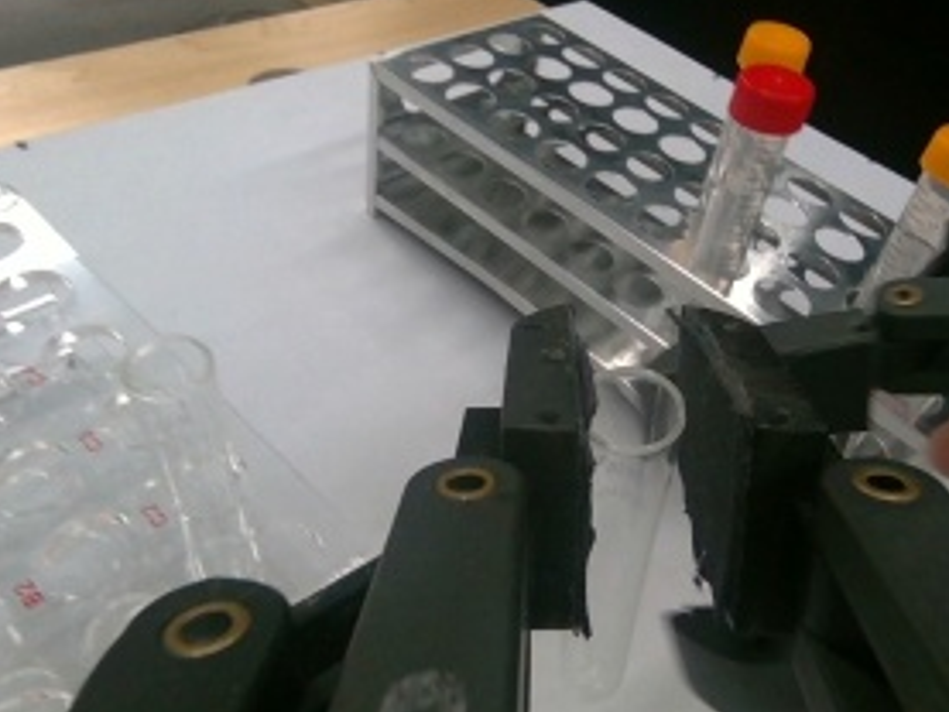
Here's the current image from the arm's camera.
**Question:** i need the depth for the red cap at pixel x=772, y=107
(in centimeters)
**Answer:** 19.5 cm.

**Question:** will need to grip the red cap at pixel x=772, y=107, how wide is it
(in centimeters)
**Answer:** 2.1 cm.

